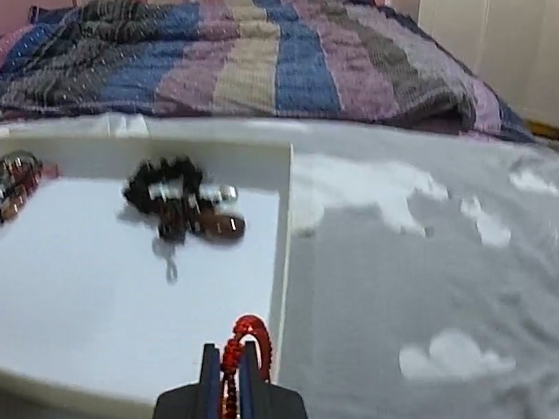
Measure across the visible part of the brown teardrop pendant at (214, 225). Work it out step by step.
Physical span ~ 3.4 cm
Edges: (199, 222), (244, 231)
Apparent span = sqrt((244 - 199)**2 + (231 - 222)**2) = 46 px
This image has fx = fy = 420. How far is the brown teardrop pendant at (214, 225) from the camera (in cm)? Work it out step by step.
Depth = focal length * physical span / apparent span = 420 * 3.4 / 46 = 31.0 cm
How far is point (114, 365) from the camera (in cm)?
23.3
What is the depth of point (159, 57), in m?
1.333
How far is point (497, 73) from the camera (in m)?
1.981
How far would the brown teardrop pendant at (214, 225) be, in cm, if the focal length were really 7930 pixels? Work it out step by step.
Depth = focal length * physical span / apparent span = 7930 * 3.4 / 46 = 586.1 cm
